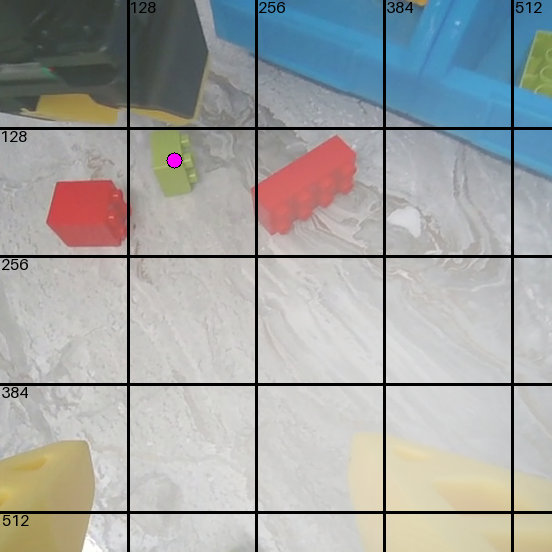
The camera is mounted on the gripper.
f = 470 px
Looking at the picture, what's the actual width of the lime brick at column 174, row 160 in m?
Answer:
0.026 m
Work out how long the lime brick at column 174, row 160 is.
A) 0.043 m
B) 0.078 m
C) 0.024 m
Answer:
A)
